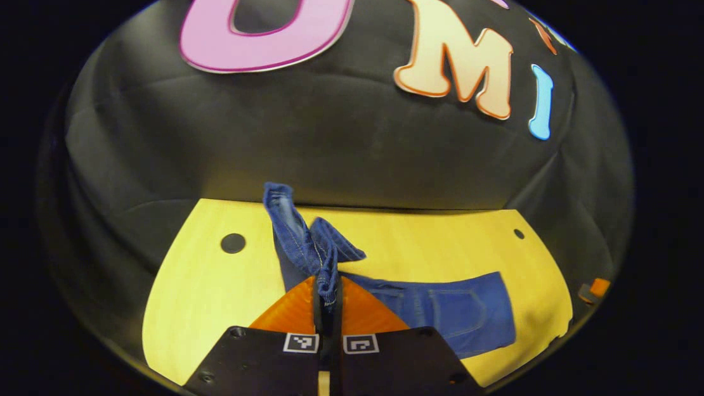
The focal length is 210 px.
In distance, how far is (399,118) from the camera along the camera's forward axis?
1.044 feet

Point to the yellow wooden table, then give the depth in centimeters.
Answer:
[193,294], 25.4 centimeters

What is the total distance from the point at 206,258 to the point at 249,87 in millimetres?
379

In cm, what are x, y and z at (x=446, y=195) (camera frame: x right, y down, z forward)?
(24.5, -0.7, 48.7)

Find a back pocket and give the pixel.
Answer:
(465, 310)

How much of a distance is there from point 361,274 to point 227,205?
1.225 ft

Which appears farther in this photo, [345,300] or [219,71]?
[219,71]

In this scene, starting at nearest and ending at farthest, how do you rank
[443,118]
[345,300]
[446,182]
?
[345,300]
[443,118]
[446,182]

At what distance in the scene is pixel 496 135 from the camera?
0.347 metres

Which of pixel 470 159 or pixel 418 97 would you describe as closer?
pixel 418 97

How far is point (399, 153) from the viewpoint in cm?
38.1

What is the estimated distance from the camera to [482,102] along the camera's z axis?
0.943 ft

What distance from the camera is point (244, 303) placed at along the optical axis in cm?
27.7

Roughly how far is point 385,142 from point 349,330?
1.122 ft

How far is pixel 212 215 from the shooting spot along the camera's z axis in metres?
0.409

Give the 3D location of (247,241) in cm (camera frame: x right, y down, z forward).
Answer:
(-22.0, 10.7, 38.1)

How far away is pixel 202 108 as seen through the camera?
24.6 cm

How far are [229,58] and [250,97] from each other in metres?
0.087

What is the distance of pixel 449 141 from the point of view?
0.362m
